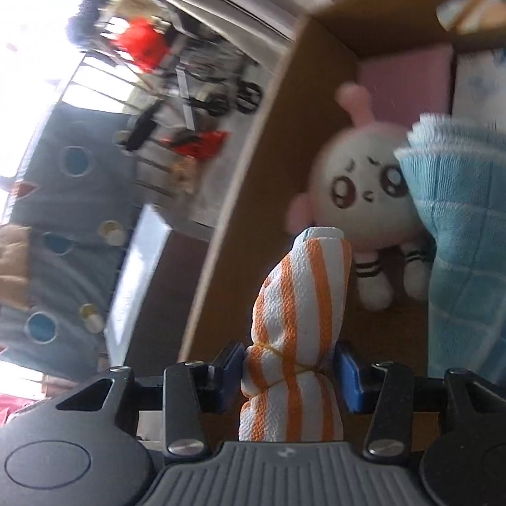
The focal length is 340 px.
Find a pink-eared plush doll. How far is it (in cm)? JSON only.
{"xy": [356, 193], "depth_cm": 20.6}
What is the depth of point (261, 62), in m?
1.418
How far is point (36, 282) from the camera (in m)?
1.741
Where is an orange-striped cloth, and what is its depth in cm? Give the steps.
Position in the image: (300, 302)
Edge pixels: (252, 332), (337, 336)
Size in pixels = √((337 - 252)² + (336 - 332)²) = 85 px
Physical size ≈ 3.3 cm
Distance = focal length × physical size / size in pixels = 340 × 3.3 / 85 = 13.2 cm
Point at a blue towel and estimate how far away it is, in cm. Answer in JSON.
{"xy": [489, 195], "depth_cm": 14.7}
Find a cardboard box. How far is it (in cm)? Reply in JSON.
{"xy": [298, 117], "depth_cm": 25.6}
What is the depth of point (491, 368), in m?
0.165
